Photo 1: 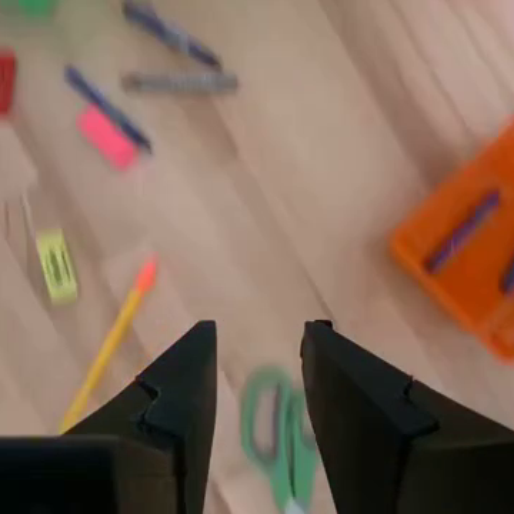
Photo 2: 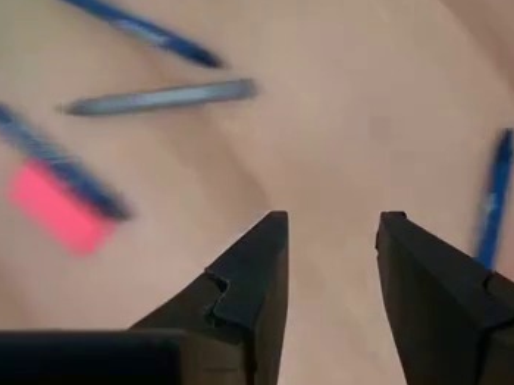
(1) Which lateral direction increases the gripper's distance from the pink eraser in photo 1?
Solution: right
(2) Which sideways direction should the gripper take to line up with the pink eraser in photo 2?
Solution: left
